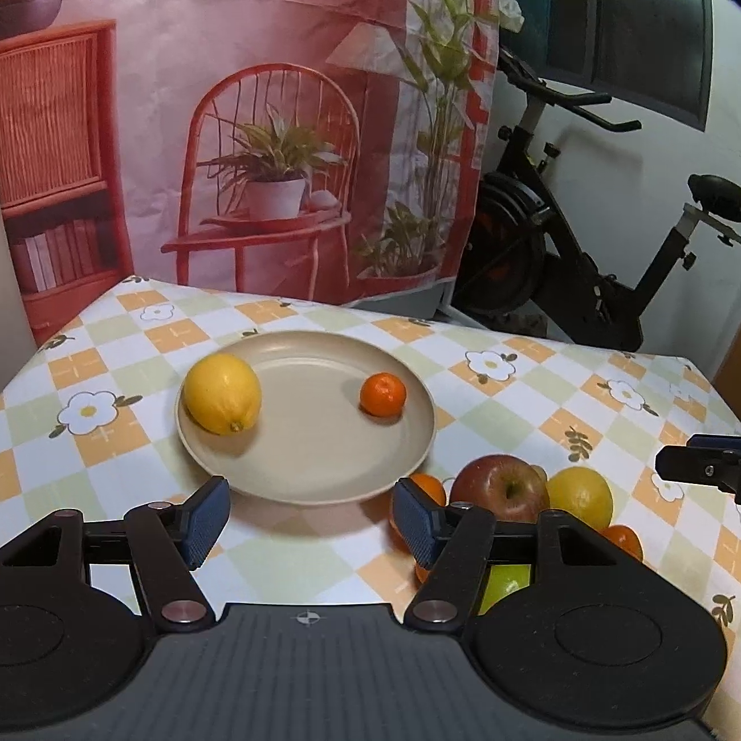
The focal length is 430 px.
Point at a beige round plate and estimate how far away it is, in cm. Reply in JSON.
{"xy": [312, 448], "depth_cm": 31.5}
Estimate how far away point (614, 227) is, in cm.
111.8
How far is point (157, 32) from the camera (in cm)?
49.1
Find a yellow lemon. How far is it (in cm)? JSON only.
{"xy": [220, 394], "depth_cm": 29.1}
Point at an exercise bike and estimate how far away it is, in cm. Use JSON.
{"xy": [509, 268], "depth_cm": 127.2}
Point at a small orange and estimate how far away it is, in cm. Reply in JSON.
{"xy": [382, 397], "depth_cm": 33.3}
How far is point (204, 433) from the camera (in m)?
0.309
